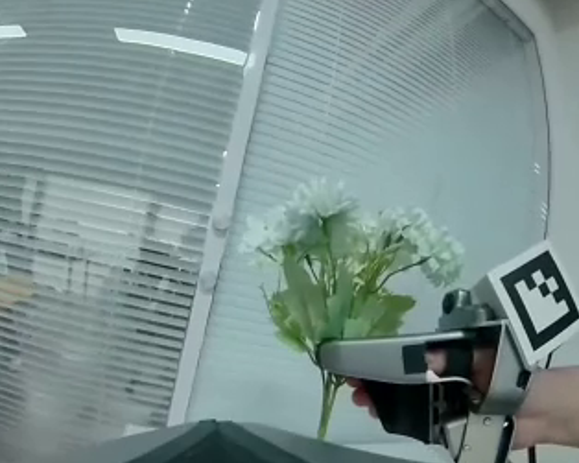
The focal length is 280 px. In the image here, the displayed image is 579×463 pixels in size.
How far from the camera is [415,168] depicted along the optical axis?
2.278 feet

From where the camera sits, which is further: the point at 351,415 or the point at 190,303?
the point at 351,415

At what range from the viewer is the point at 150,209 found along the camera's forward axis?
469 millimetres

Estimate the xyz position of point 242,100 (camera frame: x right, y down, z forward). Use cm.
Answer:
(-8.2, -25.8, 53.3)

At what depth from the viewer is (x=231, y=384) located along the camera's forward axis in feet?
1.67

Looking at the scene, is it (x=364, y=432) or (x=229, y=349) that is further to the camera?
(x=364, y=432)

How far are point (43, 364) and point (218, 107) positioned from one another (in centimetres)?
62.9

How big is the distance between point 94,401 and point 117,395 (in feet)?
0.17

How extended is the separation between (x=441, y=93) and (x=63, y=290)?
103.8 cm

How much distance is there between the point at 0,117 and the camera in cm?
36.7

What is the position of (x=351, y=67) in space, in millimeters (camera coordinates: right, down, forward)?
(156, -386, 649)

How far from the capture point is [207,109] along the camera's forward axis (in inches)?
20.41

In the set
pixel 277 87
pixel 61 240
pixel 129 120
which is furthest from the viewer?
pixel 277 87

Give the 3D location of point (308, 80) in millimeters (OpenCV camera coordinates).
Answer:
(52, -331, 607)

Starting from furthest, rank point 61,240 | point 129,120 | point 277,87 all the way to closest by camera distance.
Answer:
1. point 277,87
2. point 129,120
3. point 61,240

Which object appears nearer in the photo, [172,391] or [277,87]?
[172,391]

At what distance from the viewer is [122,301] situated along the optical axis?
43.8cm

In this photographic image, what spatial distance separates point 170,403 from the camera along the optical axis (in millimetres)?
446

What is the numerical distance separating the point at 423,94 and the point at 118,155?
0.75 meters

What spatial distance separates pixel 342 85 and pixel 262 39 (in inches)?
7.79

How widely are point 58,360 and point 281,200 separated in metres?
0.56

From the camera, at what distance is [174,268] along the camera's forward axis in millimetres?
477

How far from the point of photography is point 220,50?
1.757 ft
